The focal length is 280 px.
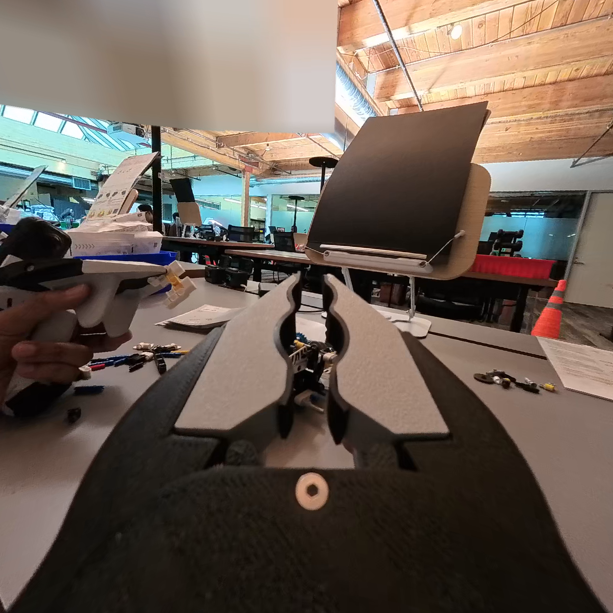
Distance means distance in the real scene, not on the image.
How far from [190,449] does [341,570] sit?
0.122 feet

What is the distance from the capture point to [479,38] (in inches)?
127.06

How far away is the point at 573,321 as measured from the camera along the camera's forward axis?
419.2cm

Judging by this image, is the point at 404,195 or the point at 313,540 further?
the point at 404,195

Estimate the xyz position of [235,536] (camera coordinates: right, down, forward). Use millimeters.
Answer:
(-11, 37, 46)

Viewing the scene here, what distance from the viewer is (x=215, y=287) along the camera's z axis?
2.823 ft

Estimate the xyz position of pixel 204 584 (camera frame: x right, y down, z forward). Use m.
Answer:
(-0.015, 0.040, 0.041)

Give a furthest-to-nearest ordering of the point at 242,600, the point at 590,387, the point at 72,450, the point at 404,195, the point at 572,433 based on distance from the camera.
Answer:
the point at 404,195 → the point at 590,387 → the point at 572,433 → the point at 72,450 → the point at 242,600

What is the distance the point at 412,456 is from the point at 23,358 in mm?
296

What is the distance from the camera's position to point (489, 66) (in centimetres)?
334.5

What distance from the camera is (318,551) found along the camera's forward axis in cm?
4.4

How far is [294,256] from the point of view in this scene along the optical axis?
92.15 inches

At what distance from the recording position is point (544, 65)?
3.10 m

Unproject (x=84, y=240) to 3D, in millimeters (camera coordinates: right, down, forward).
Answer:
(-413, -123, 524)

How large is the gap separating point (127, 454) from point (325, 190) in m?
0.65

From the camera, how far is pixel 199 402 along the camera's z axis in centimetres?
7.1

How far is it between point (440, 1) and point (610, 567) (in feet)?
13.19

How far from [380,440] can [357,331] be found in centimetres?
3.6

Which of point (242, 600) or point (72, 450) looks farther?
point (72, 450)

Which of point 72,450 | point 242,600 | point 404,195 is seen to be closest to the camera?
point 242,600

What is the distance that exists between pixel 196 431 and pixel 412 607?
0.05 metres

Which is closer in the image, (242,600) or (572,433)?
(242,600)

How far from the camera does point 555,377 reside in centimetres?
39.7
